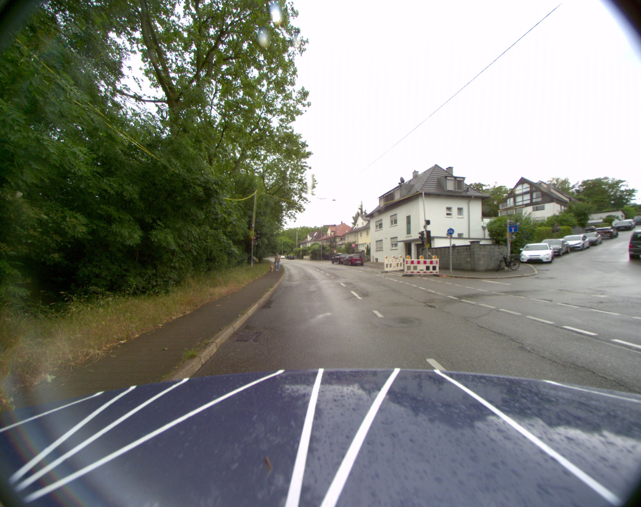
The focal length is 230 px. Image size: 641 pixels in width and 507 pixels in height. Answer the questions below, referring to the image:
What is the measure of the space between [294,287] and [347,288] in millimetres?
2727

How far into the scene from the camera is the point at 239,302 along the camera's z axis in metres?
7.47

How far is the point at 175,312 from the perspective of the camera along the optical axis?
5.28 m

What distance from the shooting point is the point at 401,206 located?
27.2 m

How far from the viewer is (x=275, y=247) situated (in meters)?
27.9

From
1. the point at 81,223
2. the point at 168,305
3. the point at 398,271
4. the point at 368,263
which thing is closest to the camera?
the point at 81,223

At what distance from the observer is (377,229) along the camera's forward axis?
33934 mm

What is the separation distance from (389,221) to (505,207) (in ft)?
142

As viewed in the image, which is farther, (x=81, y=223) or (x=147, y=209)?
(x=147, y=209)

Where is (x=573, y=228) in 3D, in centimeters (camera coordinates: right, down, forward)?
(3596, -398, 3215)

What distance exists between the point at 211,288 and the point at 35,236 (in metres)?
5.40

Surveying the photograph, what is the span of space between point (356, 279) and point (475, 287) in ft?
20.1

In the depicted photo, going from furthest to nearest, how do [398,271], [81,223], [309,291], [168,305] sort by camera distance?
[398,271], [309,291], [168,305], [81,223]

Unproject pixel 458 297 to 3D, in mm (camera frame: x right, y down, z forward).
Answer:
(4918, 1491, 8121)

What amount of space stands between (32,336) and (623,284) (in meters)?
18.0

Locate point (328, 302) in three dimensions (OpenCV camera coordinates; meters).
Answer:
(0.23, 1.61, 7.80)

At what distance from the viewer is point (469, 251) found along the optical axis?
14649 millimetres

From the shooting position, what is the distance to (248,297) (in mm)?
8284

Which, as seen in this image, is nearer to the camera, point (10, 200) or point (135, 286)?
point (10, 200)

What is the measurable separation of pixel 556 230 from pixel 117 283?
40.7 meters

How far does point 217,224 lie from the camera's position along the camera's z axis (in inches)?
285

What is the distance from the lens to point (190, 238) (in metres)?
5.79

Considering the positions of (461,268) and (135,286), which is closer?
(135,286)
